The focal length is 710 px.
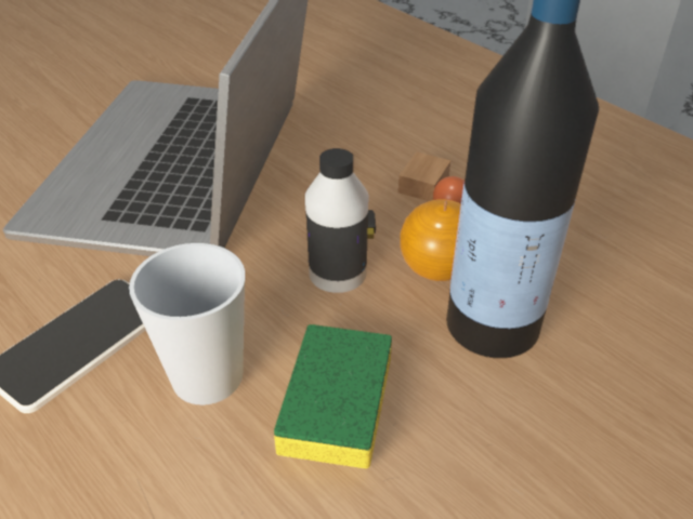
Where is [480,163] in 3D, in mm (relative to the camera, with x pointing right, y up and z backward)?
(98, 70, -516)

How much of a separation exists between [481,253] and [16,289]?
442 millimetres

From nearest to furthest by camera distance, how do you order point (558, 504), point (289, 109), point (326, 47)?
point (558, 504) < point (289, 109) < point (326, 47)

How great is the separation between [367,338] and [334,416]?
84 mm

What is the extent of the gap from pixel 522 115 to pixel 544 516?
28.9cm

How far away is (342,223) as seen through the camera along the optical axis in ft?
2.07

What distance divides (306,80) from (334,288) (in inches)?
17.07

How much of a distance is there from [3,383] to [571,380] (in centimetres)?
47.5

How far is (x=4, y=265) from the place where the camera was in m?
0.72

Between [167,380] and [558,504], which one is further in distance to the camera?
[167,380]

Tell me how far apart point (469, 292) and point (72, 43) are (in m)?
0.80

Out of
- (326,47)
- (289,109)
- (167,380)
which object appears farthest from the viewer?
(326,47)

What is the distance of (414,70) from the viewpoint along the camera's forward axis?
103.7 centimetres

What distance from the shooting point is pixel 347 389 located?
56.2 cm

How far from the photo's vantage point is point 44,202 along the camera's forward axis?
77.5cm

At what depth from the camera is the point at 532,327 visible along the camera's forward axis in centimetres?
60.8

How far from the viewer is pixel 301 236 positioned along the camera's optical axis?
75.2cm

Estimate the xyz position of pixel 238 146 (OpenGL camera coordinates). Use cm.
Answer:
(-10.1, 10.7, -67.9)

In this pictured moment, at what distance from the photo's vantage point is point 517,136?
47.9 centimetres

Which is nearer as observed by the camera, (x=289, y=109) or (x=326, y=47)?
(x=289, y=109)

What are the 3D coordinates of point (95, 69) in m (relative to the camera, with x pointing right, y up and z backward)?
(-0.355, 0.270, -1.030)

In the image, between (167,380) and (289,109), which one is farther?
(289,109)

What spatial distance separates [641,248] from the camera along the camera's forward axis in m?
0.74
